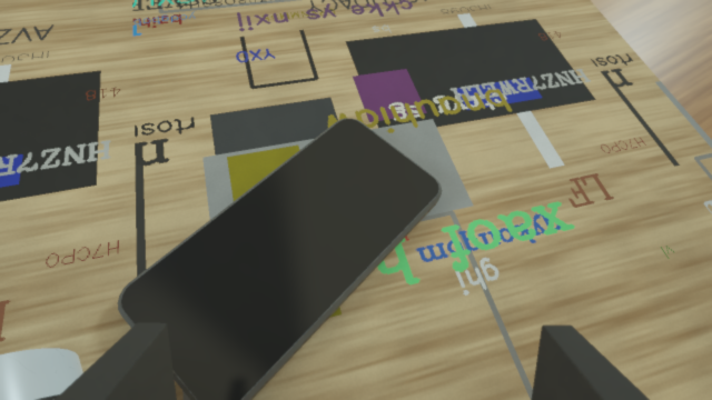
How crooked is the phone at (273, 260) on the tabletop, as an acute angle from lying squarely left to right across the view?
about 48°
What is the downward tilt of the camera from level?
about 60°
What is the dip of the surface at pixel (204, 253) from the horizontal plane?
about 0°
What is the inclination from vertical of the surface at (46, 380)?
about 27°
